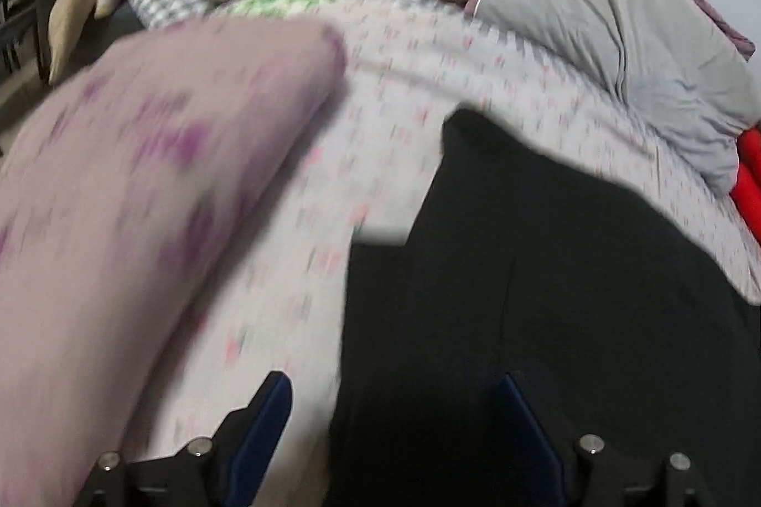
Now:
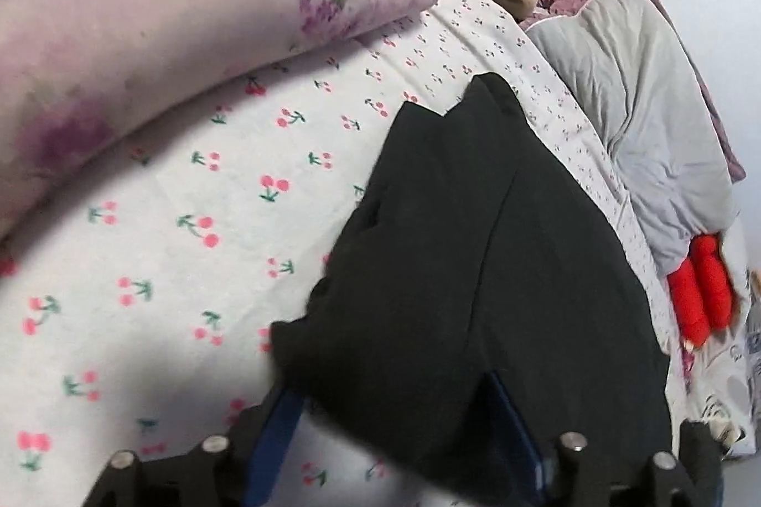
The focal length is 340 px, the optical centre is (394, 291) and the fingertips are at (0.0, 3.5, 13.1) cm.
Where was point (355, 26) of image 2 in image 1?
[247, 200]
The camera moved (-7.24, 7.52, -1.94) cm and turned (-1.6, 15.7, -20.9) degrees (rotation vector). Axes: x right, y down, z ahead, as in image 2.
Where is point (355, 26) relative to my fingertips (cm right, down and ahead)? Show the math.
In image 1: (247, 200)
Lens distortion: large, but it has little effect on this depth
Corrected for the turn = (247, 200) rotated by (1.6, -15.7, 20.9) degrees = (174, 101)
Disparity in x = 174 - 355 = -181 px
Pixels from centre = 174 - 394 = -220 px
Depth = (focal length × move right - pixels from centre × move ahead) / disparity = (340 × (-7.24) - (-220) × (-1.94)) / (-181) = (-2461.6 - 426.8) / (-181) = -2888.4 / (-181) = 16.0 cm
Right of the camera ≈ -2.4 cm
Down from the camera ≈ -16.2 cm
Offset = (right, down, depth) - fingertips = (-2.4, -16.2, 16.0) - (0.0, 3.5, 13.1) = (-2.4, -19.7, 2.9) cm
Would closing now pinch that exact spot? no
